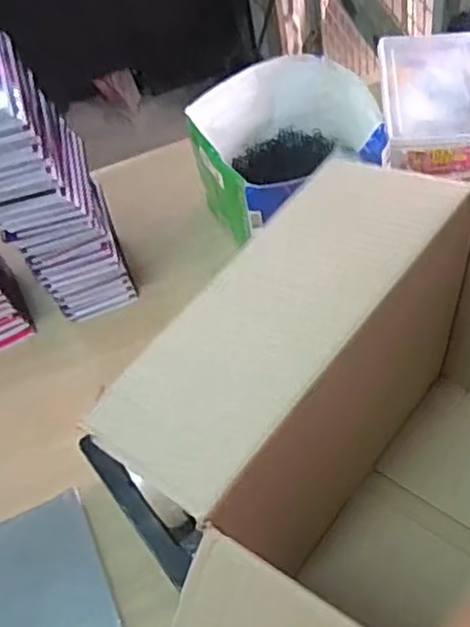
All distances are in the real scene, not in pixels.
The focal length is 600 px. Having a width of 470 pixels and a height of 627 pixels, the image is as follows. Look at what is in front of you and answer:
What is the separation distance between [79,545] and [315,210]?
17.89 inches

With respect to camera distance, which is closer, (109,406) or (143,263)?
(109,406)

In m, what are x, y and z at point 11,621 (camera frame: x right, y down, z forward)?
(-0.231, 0.329, 0.651)

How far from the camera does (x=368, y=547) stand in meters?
0.59

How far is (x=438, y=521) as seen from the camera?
0.59m

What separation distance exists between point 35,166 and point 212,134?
0.31 metres

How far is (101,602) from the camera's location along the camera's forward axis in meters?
0.64

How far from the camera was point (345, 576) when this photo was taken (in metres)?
0.58

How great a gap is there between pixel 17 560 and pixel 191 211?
530 millimetres

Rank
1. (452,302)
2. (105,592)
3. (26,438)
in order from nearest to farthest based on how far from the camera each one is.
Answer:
(452,302) < (105,592) < (26,438)

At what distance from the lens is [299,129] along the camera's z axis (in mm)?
982

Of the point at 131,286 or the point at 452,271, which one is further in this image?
the point at 131,286

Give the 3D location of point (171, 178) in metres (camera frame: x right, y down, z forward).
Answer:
(-0.084, -0.191, 0.973)

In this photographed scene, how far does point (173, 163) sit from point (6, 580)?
61.0cm

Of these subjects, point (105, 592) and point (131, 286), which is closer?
point (105, 592)

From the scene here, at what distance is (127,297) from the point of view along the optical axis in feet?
2.90

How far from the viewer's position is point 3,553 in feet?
2.29

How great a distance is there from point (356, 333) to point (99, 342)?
549mm

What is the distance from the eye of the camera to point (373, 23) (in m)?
1.75

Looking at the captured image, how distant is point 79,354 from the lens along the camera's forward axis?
875 millimetres

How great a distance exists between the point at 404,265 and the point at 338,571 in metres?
0.34

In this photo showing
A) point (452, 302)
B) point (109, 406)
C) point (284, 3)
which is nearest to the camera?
point (109, 406)

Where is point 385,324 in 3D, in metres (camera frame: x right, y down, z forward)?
(0.109, 0.009, 0.424)
